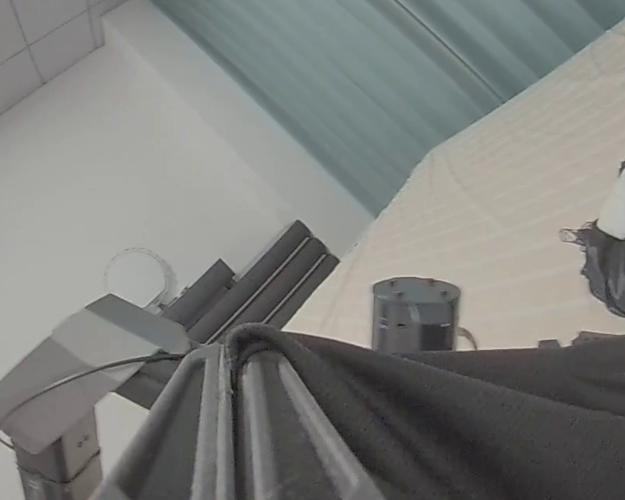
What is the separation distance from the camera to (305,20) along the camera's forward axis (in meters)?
2.171

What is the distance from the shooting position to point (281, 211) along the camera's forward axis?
10.689ft

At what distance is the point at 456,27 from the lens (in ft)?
5.545

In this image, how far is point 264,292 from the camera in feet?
9.974

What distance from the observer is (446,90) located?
2008 mm

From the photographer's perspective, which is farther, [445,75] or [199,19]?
[199,19]

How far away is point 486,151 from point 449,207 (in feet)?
0.852

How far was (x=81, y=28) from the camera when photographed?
2663 millimetres

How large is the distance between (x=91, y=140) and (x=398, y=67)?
2.480 m

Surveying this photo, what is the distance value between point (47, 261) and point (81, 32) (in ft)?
6.379

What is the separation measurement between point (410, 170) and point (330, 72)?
0.828m

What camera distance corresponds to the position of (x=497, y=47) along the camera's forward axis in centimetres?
164.9

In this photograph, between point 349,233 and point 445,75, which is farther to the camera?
point 349,233

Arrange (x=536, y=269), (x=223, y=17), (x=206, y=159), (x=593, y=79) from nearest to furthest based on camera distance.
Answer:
(x=536, y=269) < (x=593, y=79) < (x=223, y=17) < (x=206, y=159)

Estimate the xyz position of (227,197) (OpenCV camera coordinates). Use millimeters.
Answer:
(-689, -417, 3305)

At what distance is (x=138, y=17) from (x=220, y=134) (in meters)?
1.318

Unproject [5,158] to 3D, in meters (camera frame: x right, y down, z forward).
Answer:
(-2.483, -0.633, 2.671)

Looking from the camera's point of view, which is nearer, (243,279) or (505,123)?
(505,123)

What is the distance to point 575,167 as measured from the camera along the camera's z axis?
0.799 meters

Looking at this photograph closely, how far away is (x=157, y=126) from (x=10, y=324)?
200.4 centimetres

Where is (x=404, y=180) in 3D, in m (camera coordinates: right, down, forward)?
(0.634, -0.454, 2.798)

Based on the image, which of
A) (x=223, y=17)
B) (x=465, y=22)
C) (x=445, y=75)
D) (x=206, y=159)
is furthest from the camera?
(x=206, y=159)

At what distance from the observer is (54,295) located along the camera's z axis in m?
2.753
